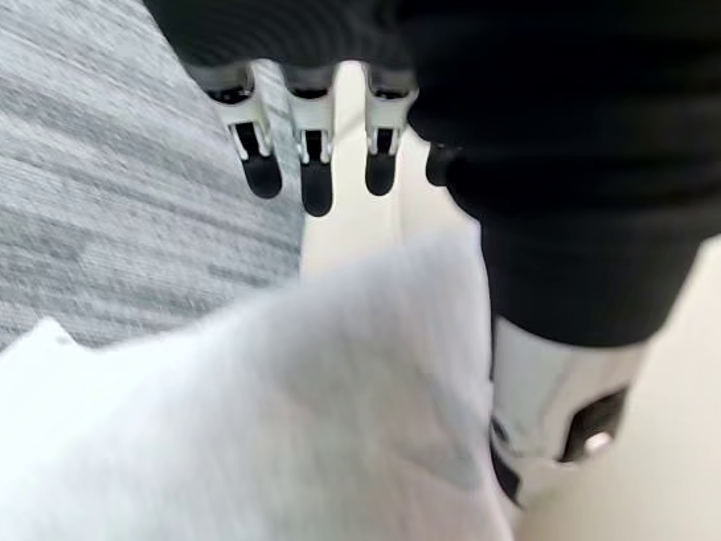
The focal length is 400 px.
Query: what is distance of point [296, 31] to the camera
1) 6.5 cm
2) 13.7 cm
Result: 1)
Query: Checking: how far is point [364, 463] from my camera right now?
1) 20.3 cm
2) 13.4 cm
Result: 2)
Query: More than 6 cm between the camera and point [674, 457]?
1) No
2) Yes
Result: 2)
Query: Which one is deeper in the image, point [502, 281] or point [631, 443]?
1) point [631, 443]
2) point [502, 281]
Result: 1)
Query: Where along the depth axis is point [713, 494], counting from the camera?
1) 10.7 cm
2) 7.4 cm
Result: 1)
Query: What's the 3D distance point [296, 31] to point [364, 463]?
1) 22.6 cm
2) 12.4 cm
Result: 2)
